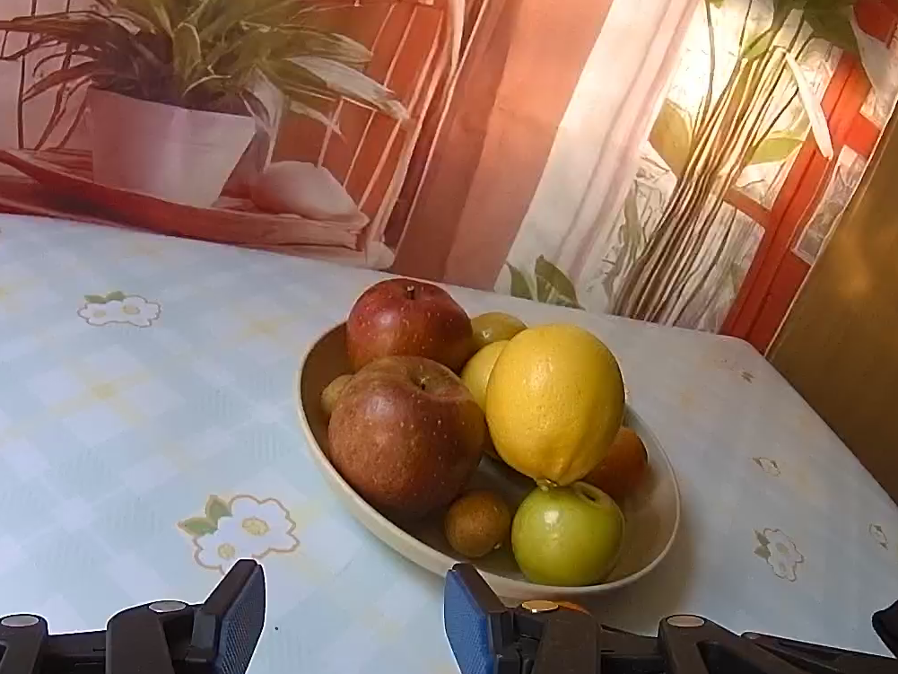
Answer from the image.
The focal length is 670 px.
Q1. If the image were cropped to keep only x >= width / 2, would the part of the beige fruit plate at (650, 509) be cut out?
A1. no

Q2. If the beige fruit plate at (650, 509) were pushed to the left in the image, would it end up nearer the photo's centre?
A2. yes

